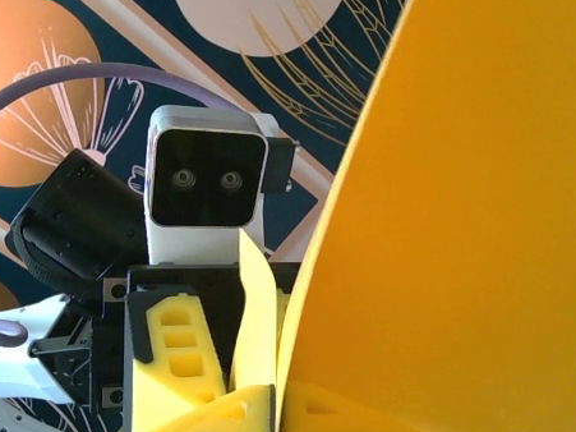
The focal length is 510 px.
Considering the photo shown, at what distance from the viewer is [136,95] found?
66.0 centimetres

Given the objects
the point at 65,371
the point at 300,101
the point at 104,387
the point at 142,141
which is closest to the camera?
the point at 104,387

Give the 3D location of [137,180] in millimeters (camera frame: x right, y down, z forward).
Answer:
(-208, -48, 688)

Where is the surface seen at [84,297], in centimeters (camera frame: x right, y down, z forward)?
(-11.5, 4.6, 28.0)

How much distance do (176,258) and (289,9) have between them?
1.855 feet

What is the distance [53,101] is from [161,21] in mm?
176

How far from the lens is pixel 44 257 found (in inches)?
10.62

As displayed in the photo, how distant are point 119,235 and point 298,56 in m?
0.510

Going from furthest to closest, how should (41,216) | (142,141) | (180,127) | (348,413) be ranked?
(142,141)
(41,216)
(180,127)
(348,413)

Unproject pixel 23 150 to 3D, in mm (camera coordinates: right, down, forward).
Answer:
(-350, -87, 652)

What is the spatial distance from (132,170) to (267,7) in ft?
0.941

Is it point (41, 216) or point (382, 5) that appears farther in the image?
point (382, 5)

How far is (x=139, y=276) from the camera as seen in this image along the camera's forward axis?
0.192 metres

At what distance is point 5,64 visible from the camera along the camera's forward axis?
634mm

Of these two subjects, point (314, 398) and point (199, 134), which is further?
point (199, 134)

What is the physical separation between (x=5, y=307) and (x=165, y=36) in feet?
1.459

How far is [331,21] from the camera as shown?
70.0 centimetres

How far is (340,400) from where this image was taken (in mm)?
81

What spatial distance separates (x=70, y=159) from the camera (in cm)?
25.9

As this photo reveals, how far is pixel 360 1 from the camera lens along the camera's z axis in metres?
0.700

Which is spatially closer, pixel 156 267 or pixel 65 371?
pixel 156 267

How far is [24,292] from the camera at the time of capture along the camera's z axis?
0.704 m

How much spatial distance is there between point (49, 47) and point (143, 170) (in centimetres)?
19.6
